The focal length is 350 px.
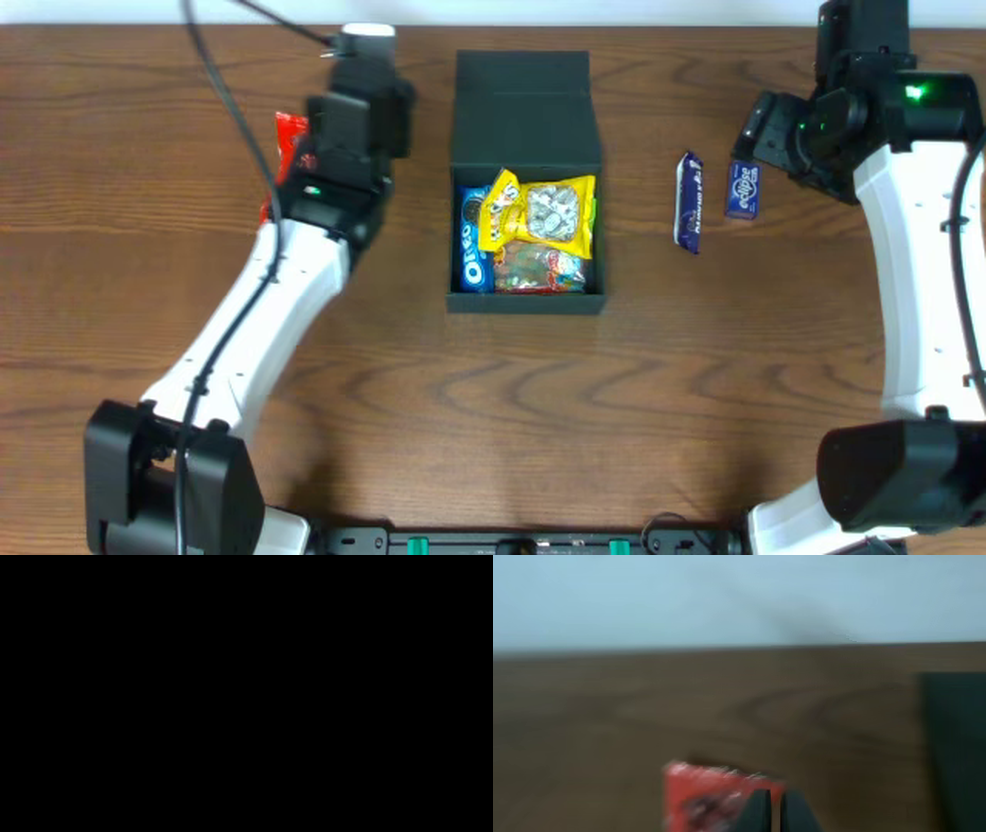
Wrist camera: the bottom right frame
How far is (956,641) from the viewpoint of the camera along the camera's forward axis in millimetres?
394

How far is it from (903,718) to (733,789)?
19.2 centimetres

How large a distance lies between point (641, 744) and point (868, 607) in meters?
0.314

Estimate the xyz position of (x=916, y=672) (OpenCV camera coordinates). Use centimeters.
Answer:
(20.6, -2.5, 38.1)

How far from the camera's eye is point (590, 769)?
41.3 centimetres

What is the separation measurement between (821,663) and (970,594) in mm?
182

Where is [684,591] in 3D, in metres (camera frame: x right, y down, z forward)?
(-0.069, -0.130, 0.444)

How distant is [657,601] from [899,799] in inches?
14.69

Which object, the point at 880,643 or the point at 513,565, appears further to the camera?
the point at 513,565

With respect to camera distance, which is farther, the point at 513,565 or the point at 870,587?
the point at 513,565

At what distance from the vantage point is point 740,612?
444 millimetres

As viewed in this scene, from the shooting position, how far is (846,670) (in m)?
0.406

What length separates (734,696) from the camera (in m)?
0.424

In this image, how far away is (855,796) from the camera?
321 millimetres

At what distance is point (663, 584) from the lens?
44.4cm

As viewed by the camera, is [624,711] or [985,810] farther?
[624,711]

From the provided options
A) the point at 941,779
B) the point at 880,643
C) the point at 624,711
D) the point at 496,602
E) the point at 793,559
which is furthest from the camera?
the point at 496,602

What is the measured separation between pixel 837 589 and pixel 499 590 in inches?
18.94

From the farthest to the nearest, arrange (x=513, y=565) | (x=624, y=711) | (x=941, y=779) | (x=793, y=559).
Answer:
(x=513, y=565) → (x=624, y=711) → (x=793, y=559) → (x=941, y=779)

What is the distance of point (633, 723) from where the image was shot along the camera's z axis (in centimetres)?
43.7

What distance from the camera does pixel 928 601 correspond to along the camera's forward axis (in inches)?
14.53

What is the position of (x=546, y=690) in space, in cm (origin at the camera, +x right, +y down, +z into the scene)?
(-26.9, -0.5, 51.0)

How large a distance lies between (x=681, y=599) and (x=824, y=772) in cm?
28.0
